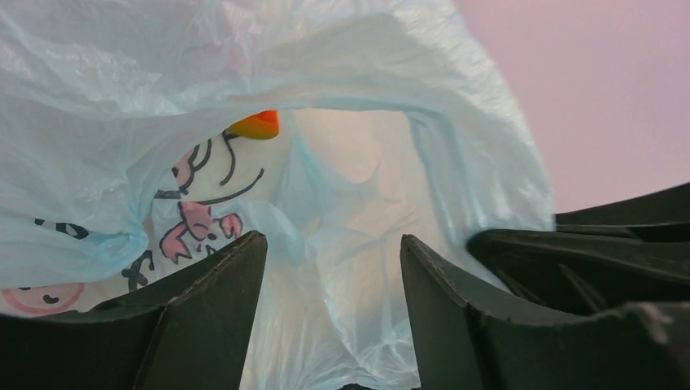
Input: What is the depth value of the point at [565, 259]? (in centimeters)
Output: 14
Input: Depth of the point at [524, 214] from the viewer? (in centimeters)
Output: 14
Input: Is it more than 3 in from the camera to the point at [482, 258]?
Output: yes
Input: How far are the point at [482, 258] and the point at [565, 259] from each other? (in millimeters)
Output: 32
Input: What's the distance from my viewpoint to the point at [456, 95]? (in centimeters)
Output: 13
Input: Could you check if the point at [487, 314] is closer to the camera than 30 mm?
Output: no
